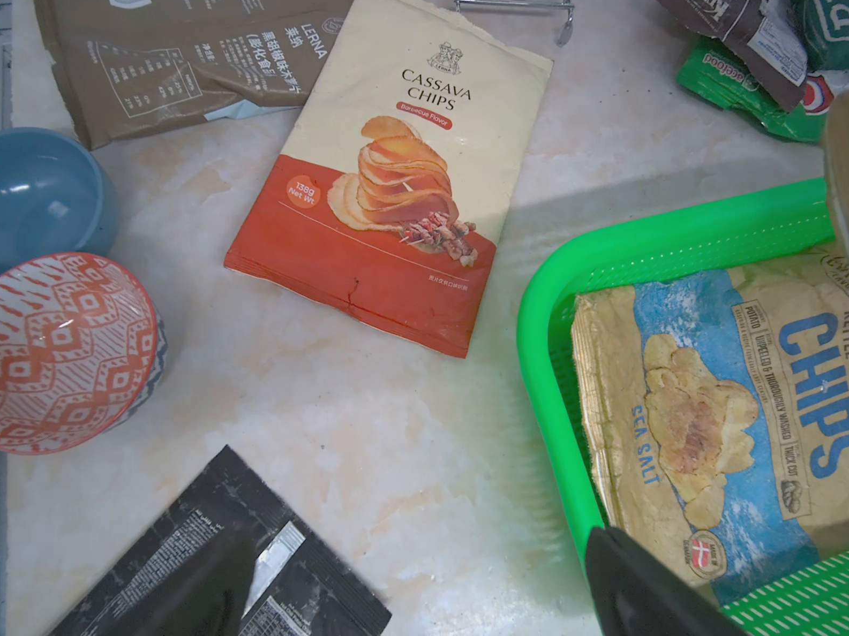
Using the camera on the wrist, should the hand be nudged up or down to point right at the blue bowl at [16, 205]? Use a full sentence. To point right at the blue bowl at [16, 205], the image-frame shift for the gripper is up.
what's the forward distance to the blue bowl at [16, 205] from the fingertips along the gripper's pointing direction
Use a full sentence. The fingertips would draw level with the blue bowl at [16, 205] after a forward move of 21.9 cm.
Depth of the red-patterned bowl at [49, 350] from the viewer? Use a full sentence. The red-patterned bowl at [49, 350] has a depth from the camera of 23.7 cm.
how much do we shift the wrist sideways to center the fingers on the blue bowl at [16, 205]
Use a full sentence. The TCP must translate sideways to align with the blue bowl at [16, 205], by 29.3 cm left.
To grab the red-patterned bowl at [49, 350], do I steer left or right? Use a full sentence. Compared with the jaws, the red-patterned bowl at [49, 350] is off to the left.
